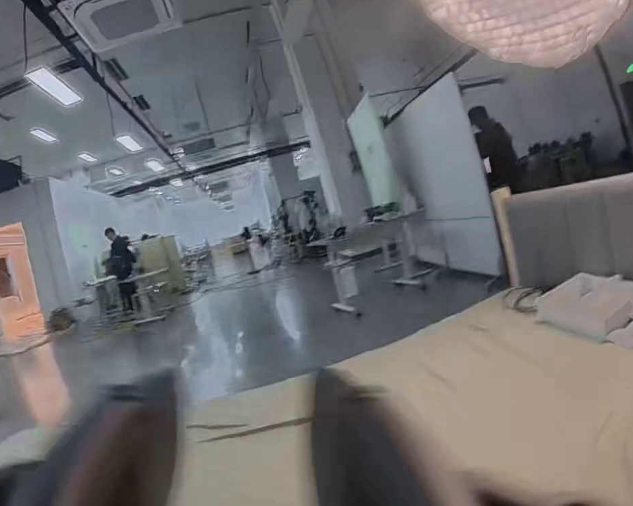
Question: distance from camera to the point at (309, 44)?
(A) 20.2 ft
(B) 28.6 ft
Answer: A

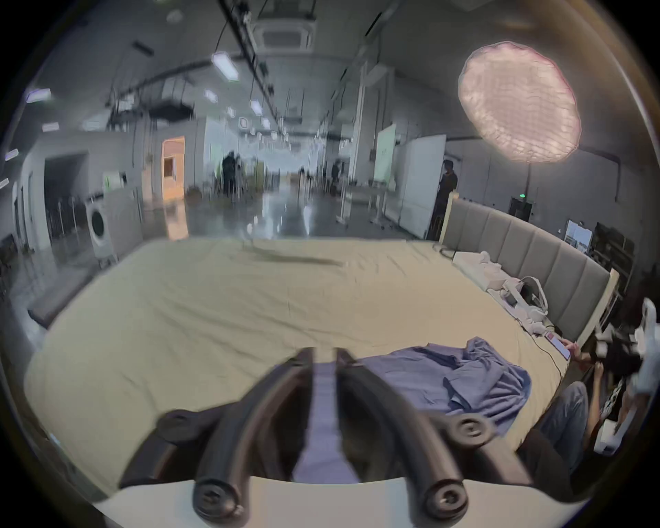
Question: distance from camera to the point at (407, 162)?
(A) 53.9 ft
(B) 10.6 ft
(C) 31.3 ft
(D) 18.2 ft
Answer: B

